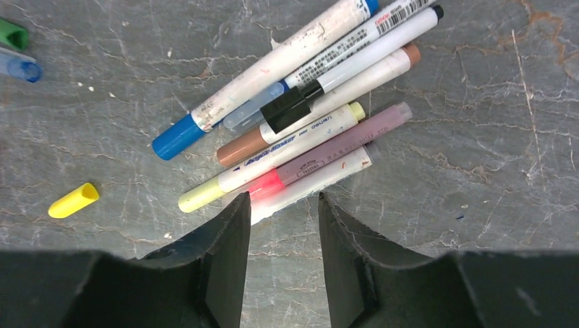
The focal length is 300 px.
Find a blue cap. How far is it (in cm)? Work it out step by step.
Position in the image: (181, 134)
Edge pixels: (169, 127), (184, 148)
Size in pixels = sqrt((184 - 169)^2 + (148 - 127)^2) = 26 px
Actual size: about 1.4 cm
Distance from the camera = focal length * actual size / size in pixels = 300 * 1.4 / 26 = 16.2 cm
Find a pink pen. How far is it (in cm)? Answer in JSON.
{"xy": [388, 119], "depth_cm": 15.6}
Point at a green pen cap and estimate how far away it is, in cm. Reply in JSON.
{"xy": [15, 37], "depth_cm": 17.1}
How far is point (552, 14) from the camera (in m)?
0.148
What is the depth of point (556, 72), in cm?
15.4
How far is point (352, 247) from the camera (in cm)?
8.0
